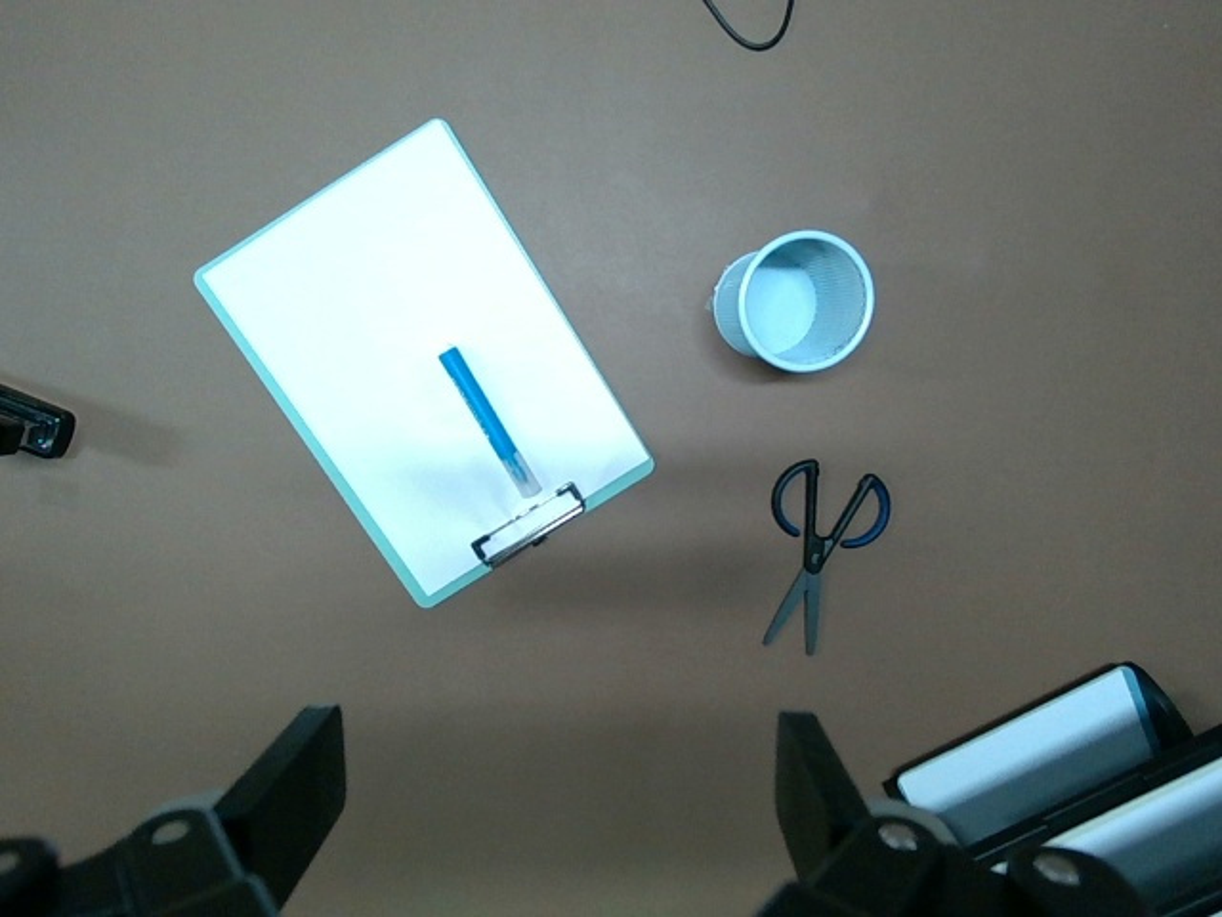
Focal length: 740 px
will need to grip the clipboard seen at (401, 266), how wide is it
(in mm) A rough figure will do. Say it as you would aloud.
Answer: two hundred twenty-one millimetres
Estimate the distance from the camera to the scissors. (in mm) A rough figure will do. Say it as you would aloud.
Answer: six hundred three millimetres
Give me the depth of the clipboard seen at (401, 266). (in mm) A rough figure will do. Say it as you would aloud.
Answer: five hundred fifty-four millimetres
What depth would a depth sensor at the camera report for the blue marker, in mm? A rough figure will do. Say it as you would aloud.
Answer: five hundred forty-nine millimetres
